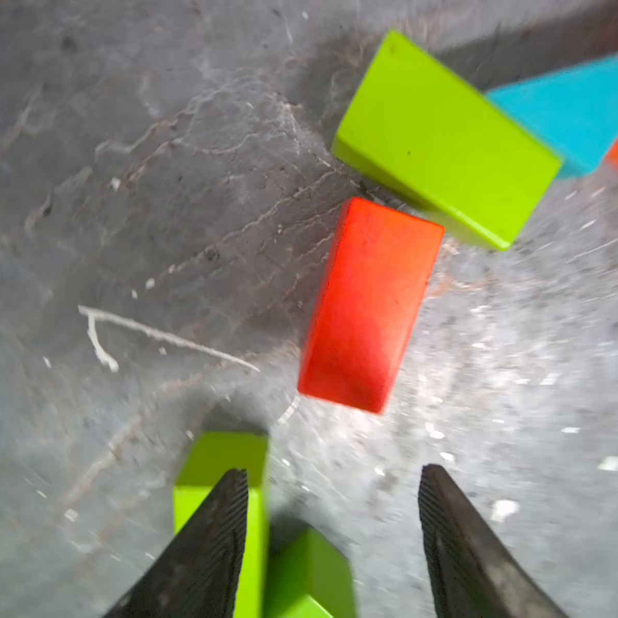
sideways offset the green block seen at (x=422, y=136) vs gripper
a: 2.4 centimeters left b: 2.4 centimeters right
b
What's the approach distance from the fingertips to the green block seen at (x=422, y=136)?
a: 2.1 centimeters b: 4.0 centimeters c: 7.4 centimeters
b
Do I correct left or right to get aligned with the red block seen at (x=384, y=247)?
a: right b: left
a
Along the direction of approach, how far does the teal triangle lie ahead of the tips?
a: 0.5 centimeters b: 1.0 centimeters c: 2.1 centimeters d: 4.4 centimeters
d
